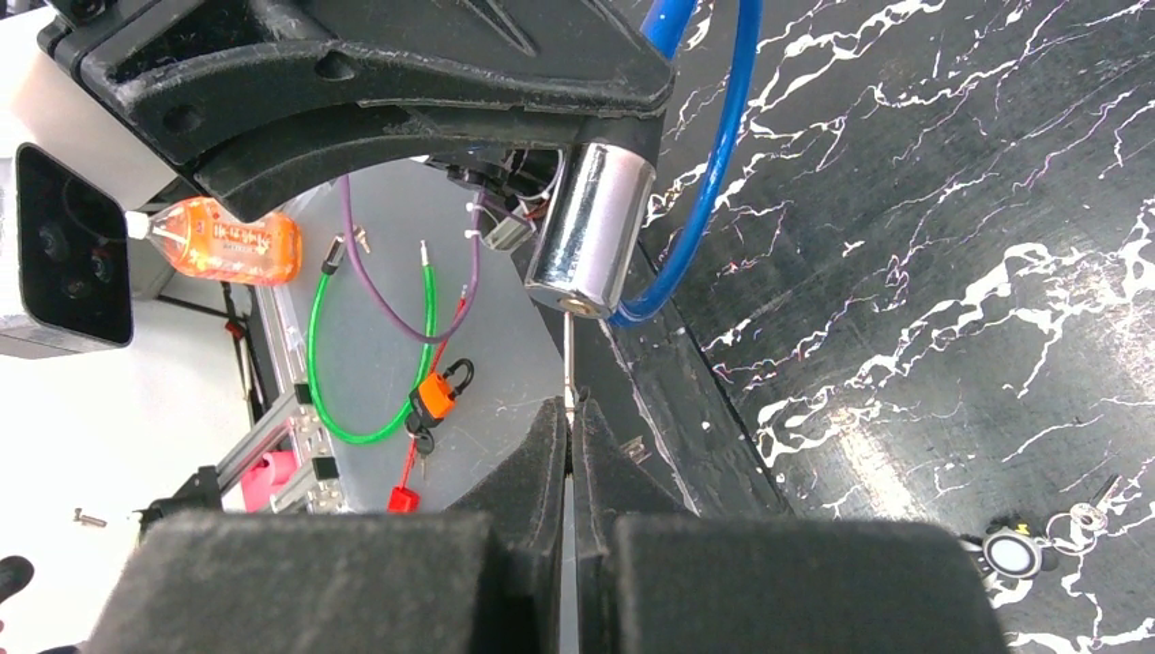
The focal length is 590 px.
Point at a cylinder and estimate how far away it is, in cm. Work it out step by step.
Position in the image: (575, 278)
Edges: (565, 310), (619, 147)
Size in pixels = sqrt((619 - 565)**2 + (310 - 147)**2) = 172 px
True size ~ 4.3 cm
Distance = focal length * true size / size in pixels = 590 * 4.3 / 172 = 14.8 cm
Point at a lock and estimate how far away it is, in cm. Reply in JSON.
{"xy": [435, 394], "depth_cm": 62.3}
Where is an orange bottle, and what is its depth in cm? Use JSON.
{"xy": [222, 248], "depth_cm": 75.4}
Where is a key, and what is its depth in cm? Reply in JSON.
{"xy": [422, 436], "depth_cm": 64.6}
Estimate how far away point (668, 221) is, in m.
0.494
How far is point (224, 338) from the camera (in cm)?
249.5
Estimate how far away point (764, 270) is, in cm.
44.1
